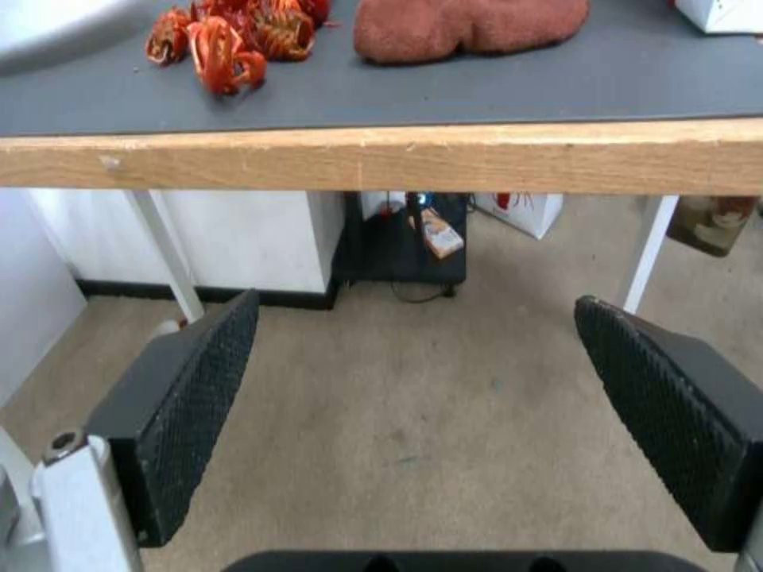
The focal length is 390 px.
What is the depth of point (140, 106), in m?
0.27
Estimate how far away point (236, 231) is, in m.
1.13
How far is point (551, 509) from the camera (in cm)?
80.9
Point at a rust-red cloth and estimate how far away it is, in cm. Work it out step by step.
Location: (396, 30)
Edges: (354, 31), (575, 31)
Apparent size = 575 - 354 = 221 px
Actual size ≈ 14.5 cm
Depth = focal length × actual size / apparent size = 390 × 14.5 / 221 = 25.6 cm
